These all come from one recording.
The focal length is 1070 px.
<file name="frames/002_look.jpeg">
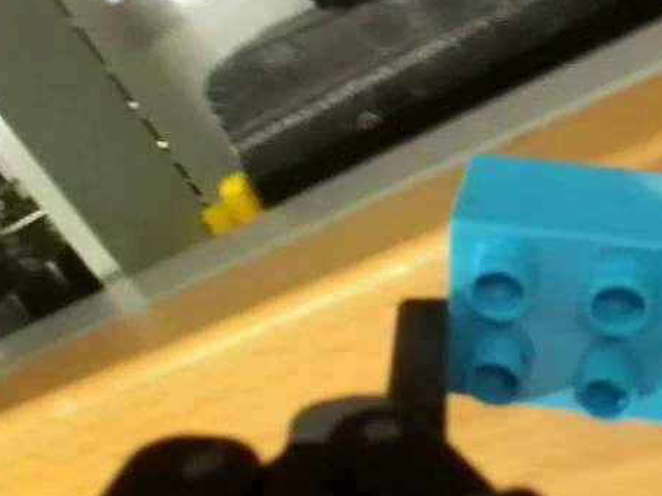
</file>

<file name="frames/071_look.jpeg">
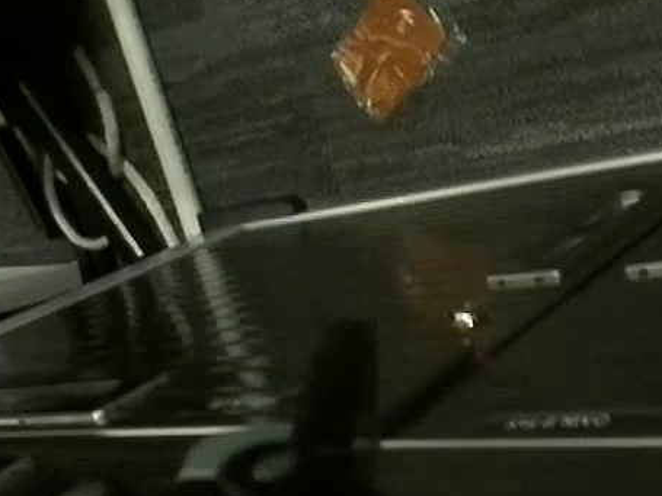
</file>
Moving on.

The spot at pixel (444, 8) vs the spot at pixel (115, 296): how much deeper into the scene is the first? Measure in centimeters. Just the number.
20.1
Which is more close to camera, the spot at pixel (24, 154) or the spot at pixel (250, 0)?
spot at pixel (250, 0)
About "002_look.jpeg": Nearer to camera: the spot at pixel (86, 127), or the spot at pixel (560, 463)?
spot at pixel (560, 463)
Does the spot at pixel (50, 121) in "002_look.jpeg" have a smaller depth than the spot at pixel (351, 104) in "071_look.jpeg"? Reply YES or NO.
YES
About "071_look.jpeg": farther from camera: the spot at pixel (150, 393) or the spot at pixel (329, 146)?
spot at pixel (329, 146)
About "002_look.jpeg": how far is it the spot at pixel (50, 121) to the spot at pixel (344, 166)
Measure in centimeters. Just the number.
9.6
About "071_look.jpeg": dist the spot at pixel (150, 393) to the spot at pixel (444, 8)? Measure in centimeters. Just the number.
74.3
